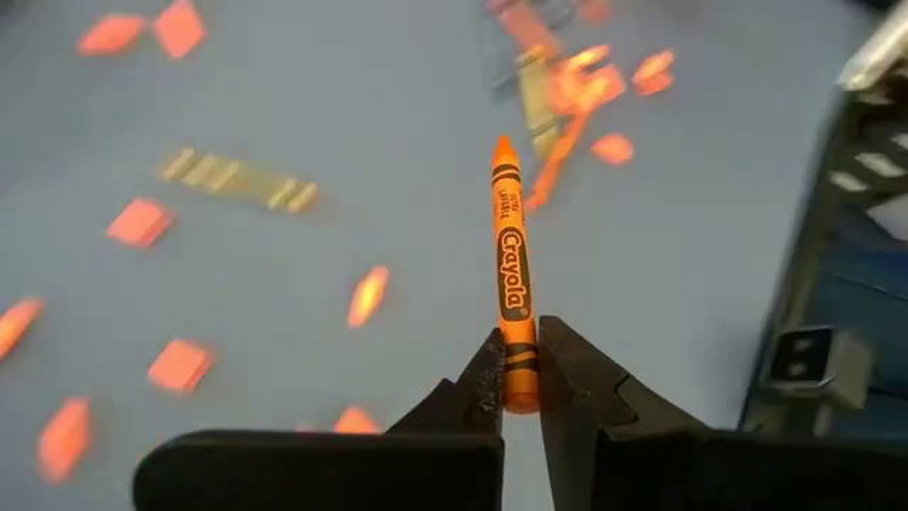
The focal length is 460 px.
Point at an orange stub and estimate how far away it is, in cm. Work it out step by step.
Pixel: (64, 439)
Endpoints: (47, 426), (84, 450)
Size in pixels = √((84 − 47)² + (450 − 426)²) = 44 px
True size ≈ 2.1 cm
Distance = focal length × true size / size in pixels = 460 × 2.1 / 44 = 22.0 cm
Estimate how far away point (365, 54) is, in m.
0.327
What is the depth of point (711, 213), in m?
0.352
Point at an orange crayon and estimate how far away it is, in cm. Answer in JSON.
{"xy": [515, 297], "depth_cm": 10.4}
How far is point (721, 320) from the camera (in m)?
0.324
